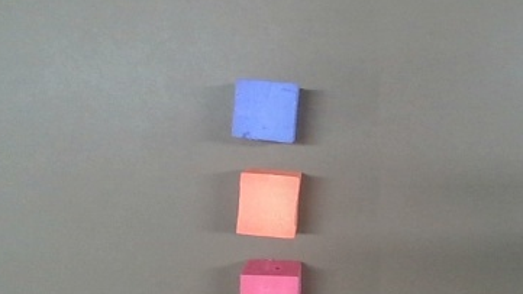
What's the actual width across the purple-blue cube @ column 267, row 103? 6.1 cm
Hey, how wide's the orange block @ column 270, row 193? 5.9 cm
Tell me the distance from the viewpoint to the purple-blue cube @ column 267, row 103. 55.9 cm
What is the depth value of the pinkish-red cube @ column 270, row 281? 57.5 cm
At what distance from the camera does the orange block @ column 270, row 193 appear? 57.1 cm
